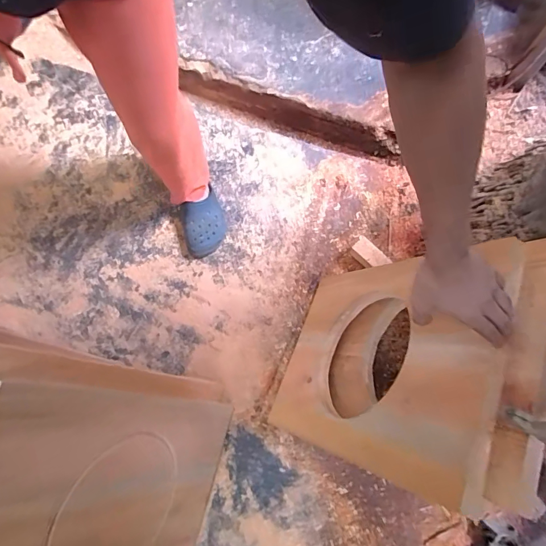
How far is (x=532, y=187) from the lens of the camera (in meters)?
0.791

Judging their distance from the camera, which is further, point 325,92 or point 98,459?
point 325,92

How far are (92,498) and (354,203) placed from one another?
0.882 m

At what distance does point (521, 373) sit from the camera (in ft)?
1.760

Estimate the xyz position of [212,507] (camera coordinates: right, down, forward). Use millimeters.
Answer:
(-134, 518, 915)

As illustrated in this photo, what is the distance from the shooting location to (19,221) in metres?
1.108

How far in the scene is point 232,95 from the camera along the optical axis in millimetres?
1327

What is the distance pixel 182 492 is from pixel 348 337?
1.509 ft

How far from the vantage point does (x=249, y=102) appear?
52.19 inches

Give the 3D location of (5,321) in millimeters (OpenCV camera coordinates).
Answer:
(-665, 120, 1023)

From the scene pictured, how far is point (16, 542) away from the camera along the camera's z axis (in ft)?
1.863

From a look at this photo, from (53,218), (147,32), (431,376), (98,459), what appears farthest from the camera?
(53,218)

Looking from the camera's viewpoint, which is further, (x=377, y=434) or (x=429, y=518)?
(x=429, y=518)

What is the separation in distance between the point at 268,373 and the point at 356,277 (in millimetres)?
323

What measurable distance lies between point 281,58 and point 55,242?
0.895 meters

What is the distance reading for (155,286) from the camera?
1.055 m

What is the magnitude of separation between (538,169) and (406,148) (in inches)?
23.94

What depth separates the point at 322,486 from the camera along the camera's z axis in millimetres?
914

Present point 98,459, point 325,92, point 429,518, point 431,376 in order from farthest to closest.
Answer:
point 325,92 → point 429,518 → point 98,459 → point 431,376

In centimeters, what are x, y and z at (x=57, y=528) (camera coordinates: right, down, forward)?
(-31.9, 37.7, 61.8)

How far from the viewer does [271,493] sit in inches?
36.14

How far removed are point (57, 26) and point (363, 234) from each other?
1292mm

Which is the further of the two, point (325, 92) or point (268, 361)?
point (325, 92)
